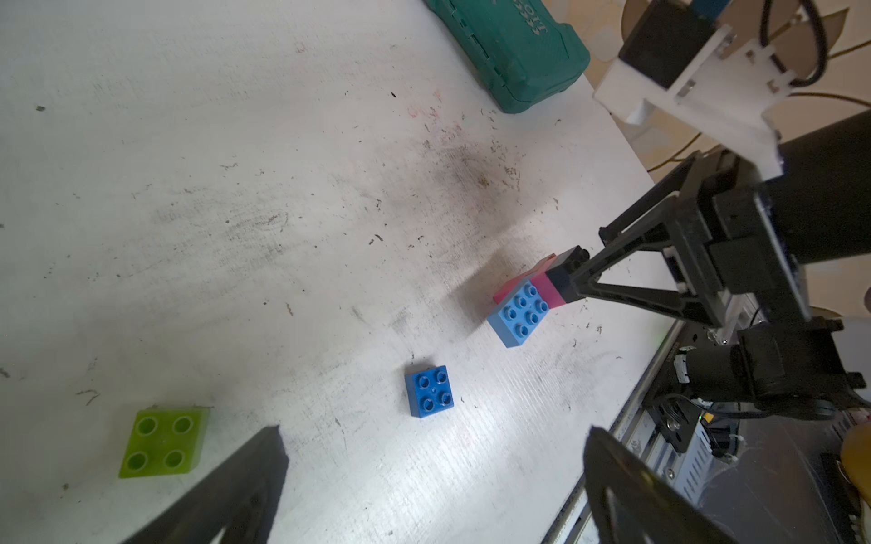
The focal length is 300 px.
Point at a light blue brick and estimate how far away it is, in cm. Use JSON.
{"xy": [515, 318], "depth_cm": 25.0}
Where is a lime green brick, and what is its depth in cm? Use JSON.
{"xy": [168, 433], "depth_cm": 17.0}
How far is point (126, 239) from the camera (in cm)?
20.5
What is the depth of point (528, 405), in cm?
29.8
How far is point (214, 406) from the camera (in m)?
0.198
